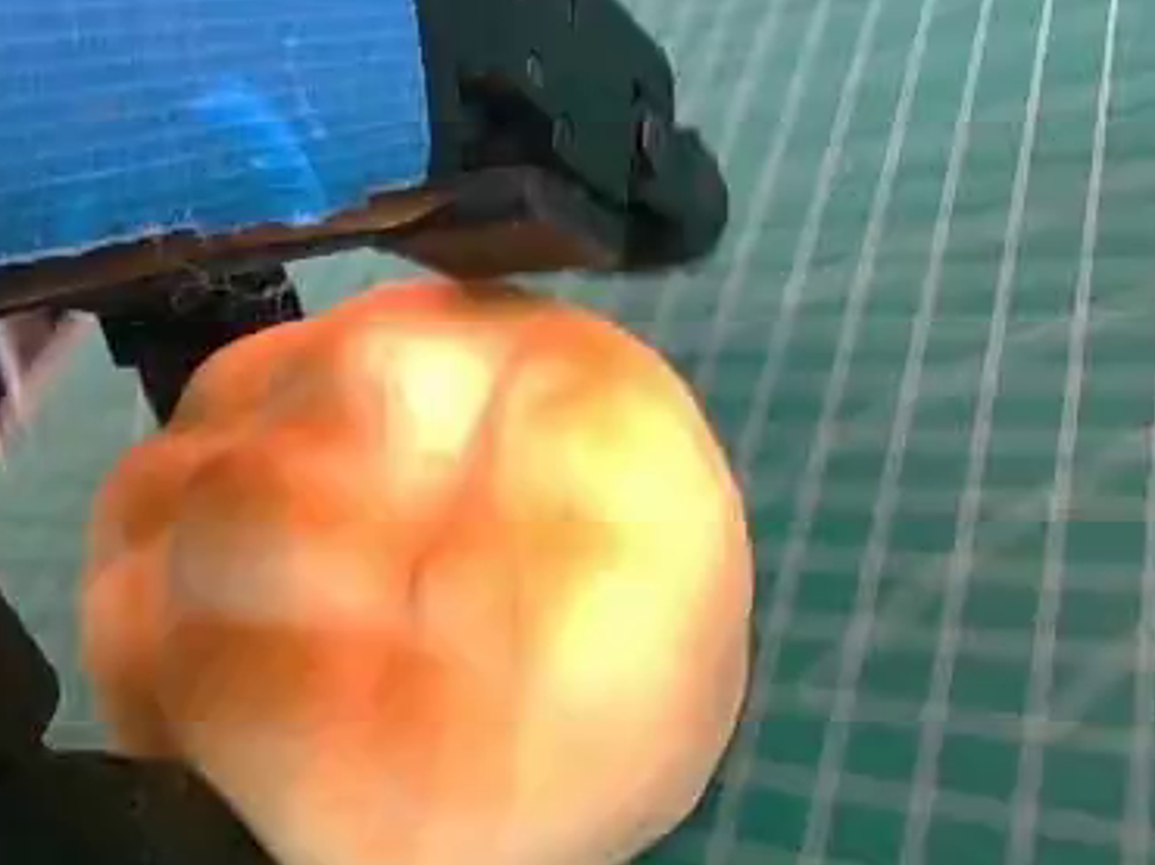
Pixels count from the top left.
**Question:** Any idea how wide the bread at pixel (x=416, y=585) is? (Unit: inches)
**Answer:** 2.6 in

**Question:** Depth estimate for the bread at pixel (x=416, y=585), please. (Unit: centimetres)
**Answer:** 11.3 cm

